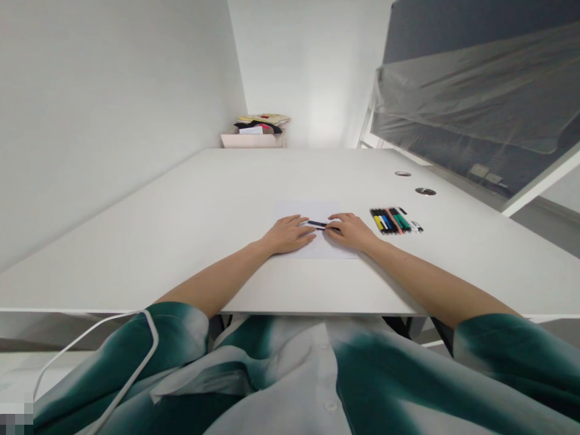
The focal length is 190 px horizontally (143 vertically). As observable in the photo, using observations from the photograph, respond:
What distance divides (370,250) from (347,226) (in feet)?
0.27

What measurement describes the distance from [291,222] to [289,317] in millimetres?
259

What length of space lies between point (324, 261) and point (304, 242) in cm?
7.6

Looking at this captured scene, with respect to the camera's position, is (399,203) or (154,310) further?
(399,203)

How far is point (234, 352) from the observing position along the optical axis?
0.28 meters

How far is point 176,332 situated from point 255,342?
149 mm

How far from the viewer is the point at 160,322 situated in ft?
0.77

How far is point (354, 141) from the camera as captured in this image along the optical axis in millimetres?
2586

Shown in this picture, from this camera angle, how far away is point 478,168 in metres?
0.75

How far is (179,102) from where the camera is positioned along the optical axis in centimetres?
118.5

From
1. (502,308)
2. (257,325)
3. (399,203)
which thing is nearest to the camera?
(502,308)

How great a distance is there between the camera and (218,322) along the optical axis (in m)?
0.49

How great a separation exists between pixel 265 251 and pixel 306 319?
0.19 m

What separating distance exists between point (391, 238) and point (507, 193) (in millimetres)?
578

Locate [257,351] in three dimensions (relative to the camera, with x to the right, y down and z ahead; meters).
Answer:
(-0.051, 0.287, 0.301)

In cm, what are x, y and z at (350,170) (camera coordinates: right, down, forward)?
(29.0, -29.7, 89.0)

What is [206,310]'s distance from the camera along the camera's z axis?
281mm

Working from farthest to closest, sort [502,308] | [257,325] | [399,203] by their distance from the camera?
[399,203] > [257,325] > [502,308]

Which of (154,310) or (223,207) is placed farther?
(223,207)

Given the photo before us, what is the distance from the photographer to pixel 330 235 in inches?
17.56

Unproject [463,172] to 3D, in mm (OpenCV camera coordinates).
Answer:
(784, -270, 824)

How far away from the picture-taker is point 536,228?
102.6 cm
